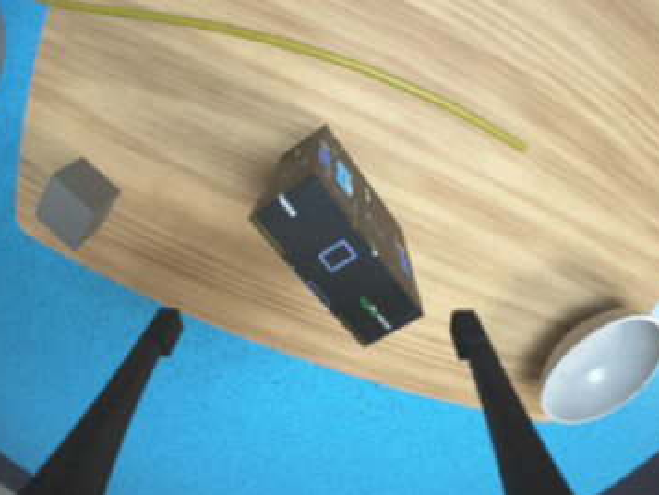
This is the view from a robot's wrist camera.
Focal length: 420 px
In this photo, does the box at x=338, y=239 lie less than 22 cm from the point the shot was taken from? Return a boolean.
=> true
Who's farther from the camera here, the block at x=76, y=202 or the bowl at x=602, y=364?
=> bowl
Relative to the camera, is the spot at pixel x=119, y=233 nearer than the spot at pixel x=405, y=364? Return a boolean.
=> true
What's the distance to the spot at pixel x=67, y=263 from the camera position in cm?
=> 27.4
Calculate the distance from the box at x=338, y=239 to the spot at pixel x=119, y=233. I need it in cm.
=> 17.8
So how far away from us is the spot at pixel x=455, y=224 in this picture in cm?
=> 24.6
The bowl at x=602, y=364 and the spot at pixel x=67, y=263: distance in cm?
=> 44.0
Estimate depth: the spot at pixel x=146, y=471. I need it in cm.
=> 40.8
